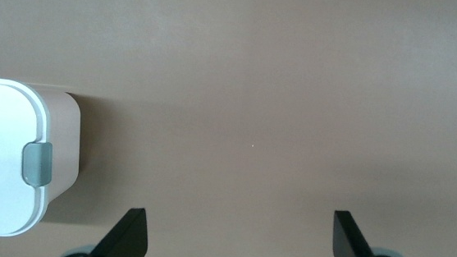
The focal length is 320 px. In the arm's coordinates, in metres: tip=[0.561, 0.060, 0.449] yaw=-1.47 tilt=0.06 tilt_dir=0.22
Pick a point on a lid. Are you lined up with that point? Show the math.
Lid: pixel (26, 151)
Spot straight below the gripper: (258, 121)
Error right in the image: about -0.335 m
Error up in the image: about -0.021 m
Image right, in the arm's axes = (cos(yaw), sin(yaw)) = (cos(-1.47), sin(-1.47)) = (0.101, -0.995)
Image up, in the arm's axes = (-sin(yaw), cos(yaw)) = (0.995, 0.101)
Move = error right * image right + error up * image up = -0.335 * (0.101, -0.995) + (-0.021) * (0.995, 0.101) = (-0.055, 0.331) m
Goal = tip + move = (0.561, 0.060) + (-0.055, 0.331) = (0.506, 0.391) m
Distance to move = sqrt((-0.055)^2 + 0.331^2) = 0.336 m
Lined up (within 0.02 m)? 0.336 >= 0.02, so no
